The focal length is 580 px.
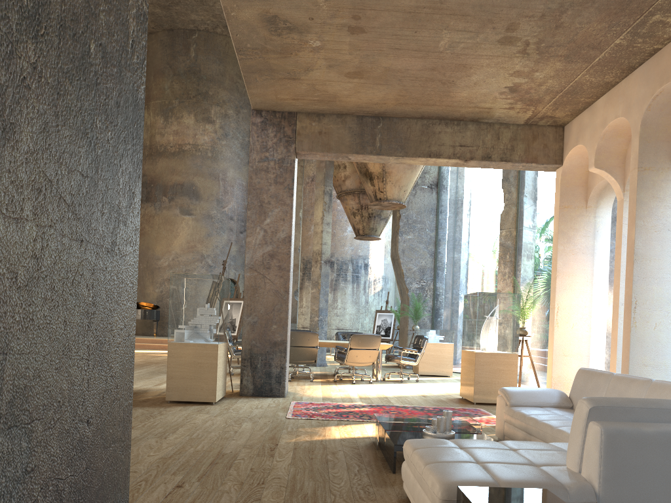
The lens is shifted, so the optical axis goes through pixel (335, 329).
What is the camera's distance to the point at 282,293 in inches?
305

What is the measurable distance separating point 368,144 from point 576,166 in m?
2.86

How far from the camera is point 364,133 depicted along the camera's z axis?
7.77 metres

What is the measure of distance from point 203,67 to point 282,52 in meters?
16.9

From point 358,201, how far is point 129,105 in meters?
15.9

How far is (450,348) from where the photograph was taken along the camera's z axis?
485 inches

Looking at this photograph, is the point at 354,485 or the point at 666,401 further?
the point at 354,485

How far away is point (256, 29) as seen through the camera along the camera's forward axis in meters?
5.61

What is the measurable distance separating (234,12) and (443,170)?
23.0 m

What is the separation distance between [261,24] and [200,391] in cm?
399

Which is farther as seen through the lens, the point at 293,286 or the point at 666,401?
the point at 293,286

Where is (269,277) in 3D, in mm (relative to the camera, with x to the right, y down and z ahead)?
(-886, -700, 7750)

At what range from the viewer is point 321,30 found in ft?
18.3

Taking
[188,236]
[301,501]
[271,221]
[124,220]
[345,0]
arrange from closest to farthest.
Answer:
1. [124,220]
2. [301,501]
3. [345,0]
4. [271,221]
5. [188,236]

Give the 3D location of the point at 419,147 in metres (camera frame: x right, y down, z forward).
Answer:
(1.14, -2.46, 7.80)

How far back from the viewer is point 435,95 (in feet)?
22.9

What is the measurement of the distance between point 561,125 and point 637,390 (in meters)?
4.99

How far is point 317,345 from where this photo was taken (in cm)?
994

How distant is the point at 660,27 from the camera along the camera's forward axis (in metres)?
5.27

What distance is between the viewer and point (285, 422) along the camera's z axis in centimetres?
581

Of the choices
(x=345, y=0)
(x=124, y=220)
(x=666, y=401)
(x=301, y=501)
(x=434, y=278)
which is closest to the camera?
(x=124, y=220)

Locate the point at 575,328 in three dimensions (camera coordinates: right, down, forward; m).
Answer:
(3.31, -0.01, 7.95)

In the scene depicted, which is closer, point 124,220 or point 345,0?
point 124,220
